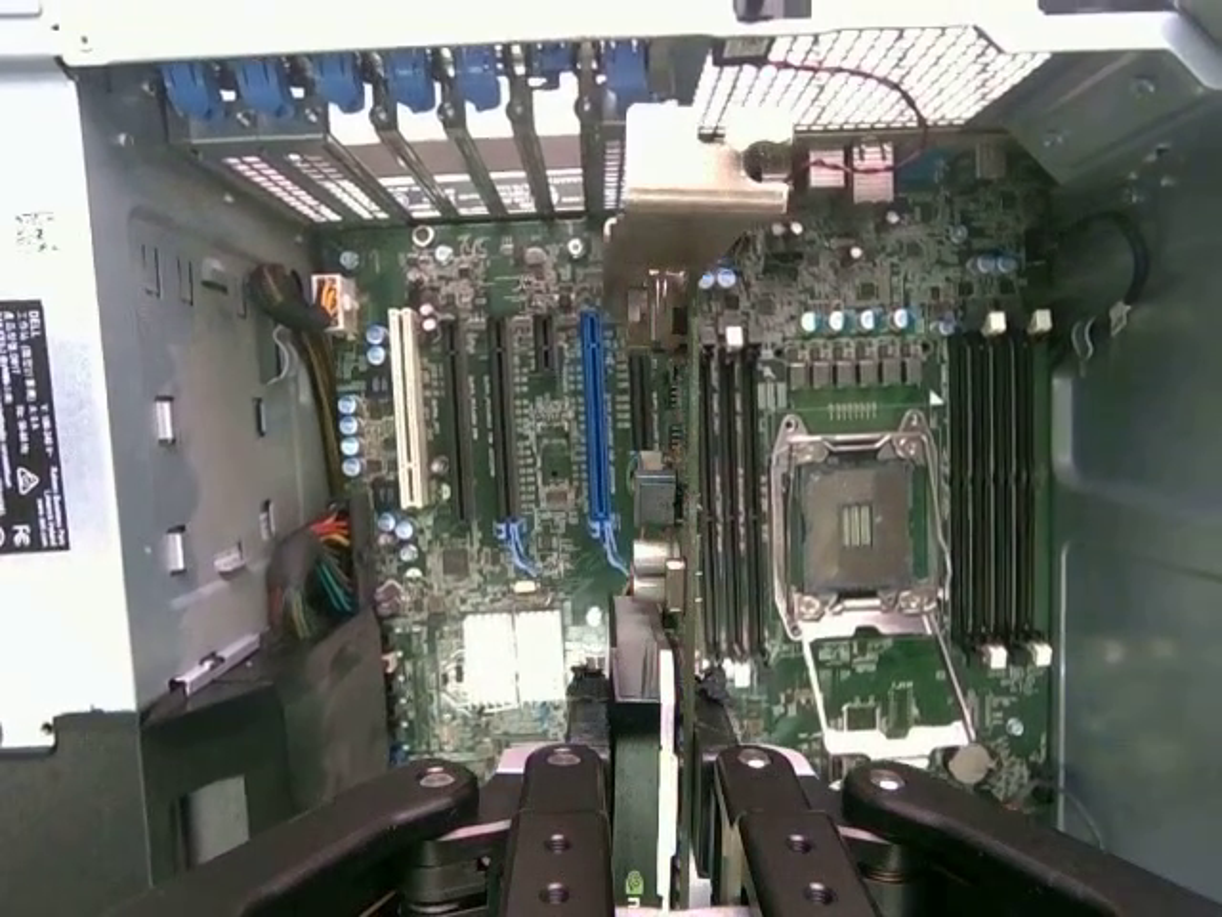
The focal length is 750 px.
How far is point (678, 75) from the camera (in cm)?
23.2
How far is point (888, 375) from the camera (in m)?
0.334
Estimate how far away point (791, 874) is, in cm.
7.7
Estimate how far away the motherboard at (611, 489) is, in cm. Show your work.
Real span ≈ 30.4 cm
Edge pixels: (373, 497), (1045, 475)
Span in the image = sqrt((1045 - 373)^2 + (497 - 475)^2) = 672 px
Distance = focal length * real span / span in the image = 750 * 30.4 / 672 = 33.9 cm
